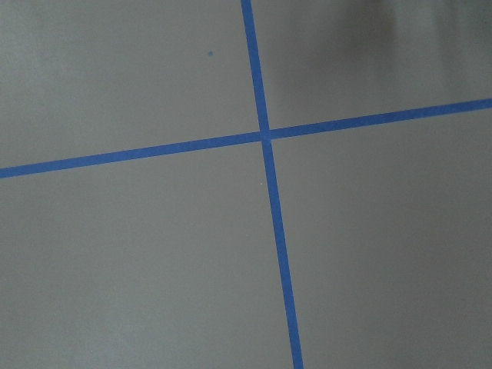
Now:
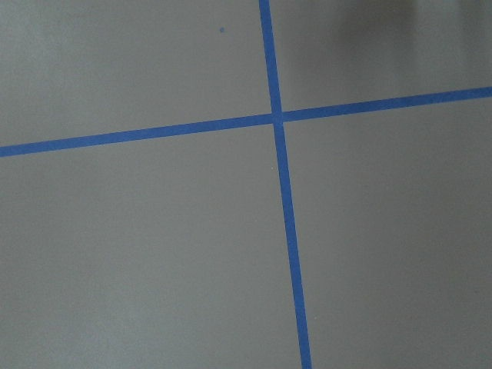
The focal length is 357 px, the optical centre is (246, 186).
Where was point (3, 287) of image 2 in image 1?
[5, 304]
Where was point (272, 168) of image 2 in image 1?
[261, 184]
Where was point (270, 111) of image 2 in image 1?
[258, 130]
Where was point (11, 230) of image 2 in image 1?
[12, 248]
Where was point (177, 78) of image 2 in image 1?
[168, 99]
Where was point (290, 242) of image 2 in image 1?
[280, 255]
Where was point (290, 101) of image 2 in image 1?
[277, 119]
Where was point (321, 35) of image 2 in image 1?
[305, 56]
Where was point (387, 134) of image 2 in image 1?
[370, 149]
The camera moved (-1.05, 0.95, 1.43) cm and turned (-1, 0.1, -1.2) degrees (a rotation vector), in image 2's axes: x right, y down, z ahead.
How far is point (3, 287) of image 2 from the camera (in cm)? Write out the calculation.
In image 1: (5, 304)
Lens distortion: small
Without the rotation = (5, 304) rotated by (1, -0.1, 1.2) degrees = (3, 292)
Disparity in y = 292 - 287 = 5 px, too small to triangulate
Estimated depth ≈ 36.3 cm
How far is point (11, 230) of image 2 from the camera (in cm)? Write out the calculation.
In image 1: (12, 248)
Lens distortion: small
Without the rotation = (12, 248) rotated by (1, -0.1, 1.2) degrees = (11, 237)
Disparity in y = 237 - 230 = 7 px, too small to triangulate
Estimated depth ≈ 36.0 cm
